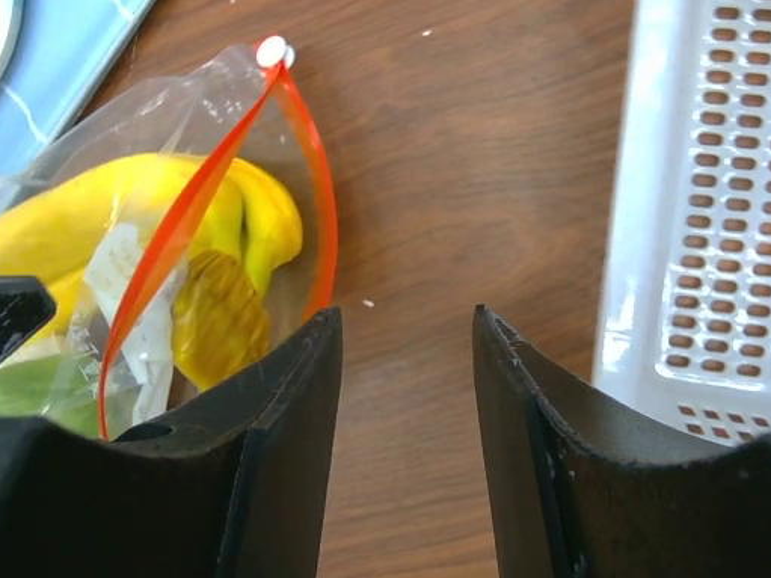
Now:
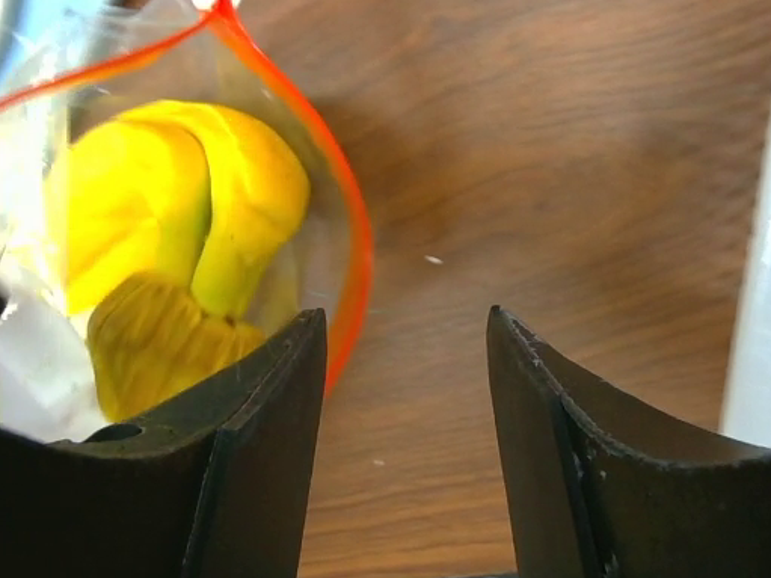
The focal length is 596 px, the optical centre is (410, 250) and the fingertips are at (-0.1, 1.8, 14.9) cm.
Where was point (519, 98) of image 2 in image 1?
[447, 172]
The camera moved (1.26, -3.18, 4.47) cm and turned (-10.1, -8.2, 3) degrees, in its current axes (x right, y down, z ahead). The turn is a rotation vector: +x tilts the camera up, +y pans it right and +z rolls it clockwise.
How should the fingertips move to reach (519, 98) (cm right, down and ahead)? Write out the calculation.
Same point in image 1: (447, 172)
Lens distortion: small
Corrected for the turn = (447, 172) rotated by (10.1, 8.2, -3) degrees = (530, 54)
Shift in y = 54 - 98 = -44 px
Pixels from centre = 54 - 250 = -196 px
Depth = (focal length * move down - pixels from centre * move ahead) / shift = (596 * (-3.18) - (-196) * 4.47) / (-44) = (-1895.28 - (-876.12)) / (-44) = -1019.16 / (-44) = 23.2 cm
Right of the camera = (x - centre x) * depth / focal length = (519 - 410) * 23.2 / 596 = 4.2 cm
Down from the camera = (y - centre y) * depth / focal length = (98 - 250) * 23.2 / 596 = -5.9 cm
From the fingertips = (right, down, depth) - fingertips = (4.2, -5.9, 23.2) - (-0.1, 1.8, 14.9) = (4.3, -7.7, 8.3) cm
Is that point where the fingertips would close? no
